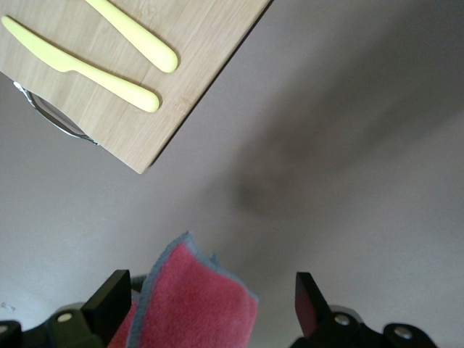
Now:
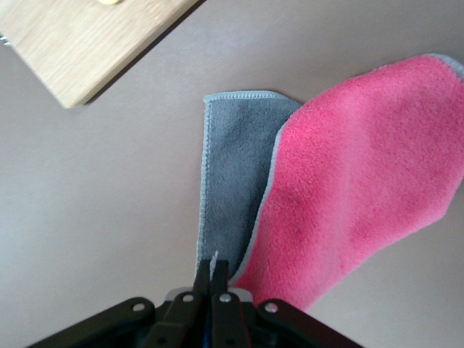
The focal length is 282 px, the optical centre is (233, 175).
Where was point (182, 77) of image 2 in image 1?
[205, 137]
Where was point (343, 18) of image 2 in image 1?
[298, 79]
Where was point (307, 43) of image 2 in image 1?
[279, 99]
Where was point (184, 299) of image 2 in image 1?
on the gripper
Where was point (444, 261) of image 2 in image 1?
[421, 217]
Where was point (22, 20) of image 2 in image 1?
[105, 131]
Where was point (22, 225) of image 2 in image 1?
[127, 249]
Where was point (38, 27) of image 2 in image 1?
[114, 132]
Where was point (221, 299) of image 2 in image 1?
on the gripper
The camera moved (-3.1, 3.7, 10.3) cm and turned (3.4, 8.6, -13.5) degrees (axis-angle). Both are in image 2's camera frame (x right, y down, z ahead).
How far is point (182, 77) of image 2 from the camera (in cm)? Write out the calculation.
Match in image 1: (205, 137)
Lens distortion: small
Corrected for the turn = (205, 137) rotated by (-3.4, -8.6, 13.5) degrees = (170, 142)
Disparity in y = 142 − 77 = 65 px
Pixels from centre = 142 − 175 = -33 px
Depth = (focal length × move down − pixels from centre × move ahead) ÷ disparity = (282 × 3.7 − (-33) × 10.3) ÷ 65 = (1043.4 − (-339.9)) ÷ 65 = 1383.3 ÷ 65 = 21.3 cm
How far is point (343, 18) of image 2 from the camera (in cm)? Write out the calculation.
Match in image 1: (298, 79)
Lens distortion: small
Corrected for the turn = (298, 79) rotated by (-3.4, -8.6, 13.5) degrees = (272, 112)
Disparity in y = 112 − 18 = 94 px
Pixels from centre = 112 − 175 = -63 px
Depth = (focal length × move down − pixels from centre × move ahead) ÷ disparity = (282 × 3.7 − (-63) × 10.3) ÷ 94 = (1043.4 − (-648.9)) ÷ 94 = 1692.3 ÷ 94 = 18.0 cm
